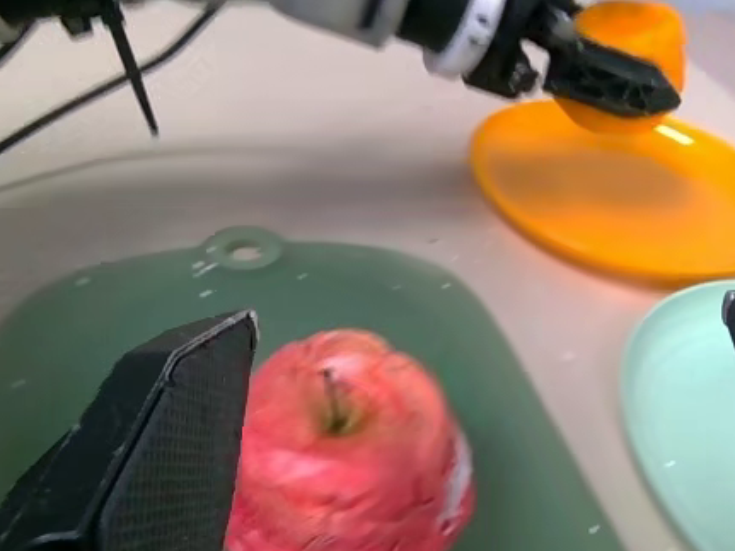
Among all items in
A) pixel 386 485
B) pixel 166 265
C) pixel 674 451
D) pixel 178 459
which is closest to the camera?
pixel 178 459

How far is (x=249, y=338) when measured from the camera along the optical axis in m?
0.099

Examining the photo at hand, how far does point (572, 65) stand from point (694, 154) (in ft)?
0.579

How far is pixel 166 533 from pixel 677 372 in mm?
268

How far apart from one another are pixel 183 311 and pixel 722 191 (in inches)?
13.31

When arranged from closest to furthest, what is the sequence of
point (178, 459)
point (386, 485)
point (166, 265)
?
point (178, 459), point (386, 485), point (166, 265)

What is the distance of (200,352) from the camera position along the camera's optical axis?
8.0cm

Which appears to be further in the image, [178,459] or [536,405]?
[536,405]

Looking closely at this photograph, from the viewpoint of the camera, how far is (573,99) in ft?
1.091

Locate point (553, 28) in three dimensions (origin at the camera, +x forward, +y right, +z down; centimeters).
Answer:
(30.5, 8.6, -11.4)

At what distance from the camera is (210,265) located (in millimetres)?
318

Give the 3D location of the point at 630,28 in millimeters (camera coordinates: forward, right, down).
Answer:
(328, 132, -124)

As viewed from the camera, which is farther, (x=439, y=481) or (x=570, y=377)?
(x=570, y=377)

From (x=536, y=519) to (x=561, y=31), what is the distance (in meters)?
0.214

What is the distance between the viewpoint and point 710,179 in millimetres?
425

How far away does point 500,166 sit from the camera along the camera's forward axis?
1.368ft

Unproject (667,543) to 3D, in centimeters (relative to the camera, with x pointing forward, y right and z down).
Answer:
(22.6, 10.6, 9.4)

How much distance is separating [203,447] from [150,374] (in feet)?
0.039

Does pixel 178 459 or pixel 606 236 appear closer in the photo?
pixel 178 459

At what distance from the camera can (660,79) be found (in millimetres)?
319

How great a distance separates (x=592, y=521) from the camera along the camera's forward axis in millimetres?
229

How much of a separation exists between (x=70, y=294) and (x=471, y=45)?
204mm

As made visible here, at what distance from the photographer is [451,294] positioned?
0.320 metres
